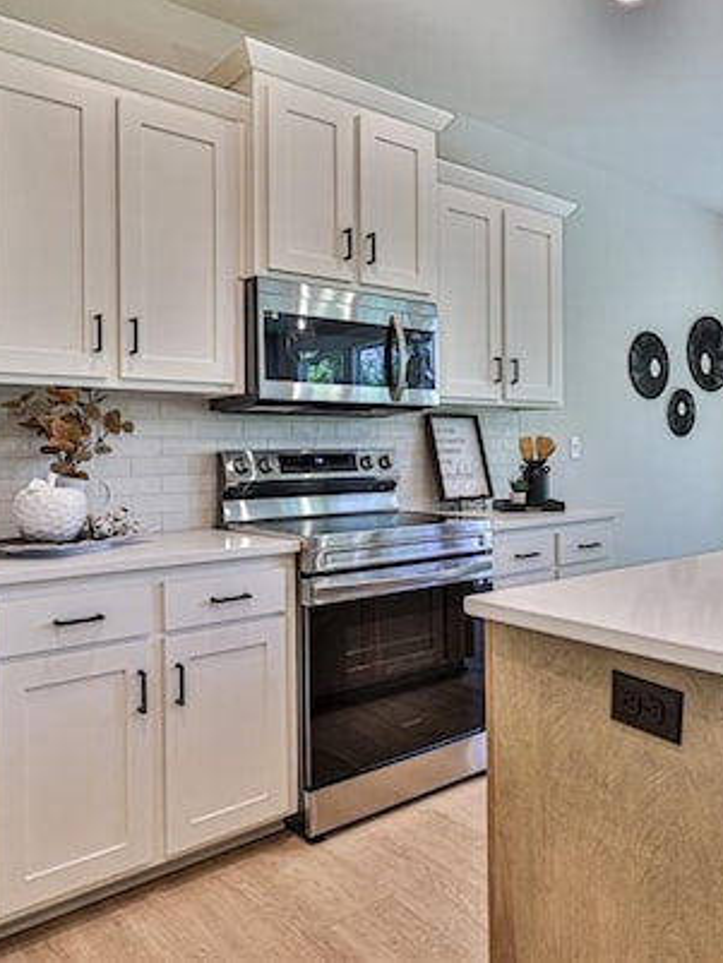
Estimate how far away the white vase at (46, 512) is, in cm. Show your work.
Opposite edges: (12, 508), (88, 508)
Actual span ≈ 20.6 cm
Span in pixels = 88 - 12 = 76 px
Focal length ≈ 770 px
Depth = focal length · actual span / span in pixels = 770 · 20.6 / 76 = 208.7 cm
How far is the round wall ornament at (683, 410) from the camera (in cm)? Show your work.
Opposite edges: (681, 388), (681, 438)
Actual span ≈ 30.5 cm
Span in pixels = 438 - 388 = 50 px
Depth = focal length · actual span / span in pixels = 770 · 30.5 / 50 = 469.7 cm
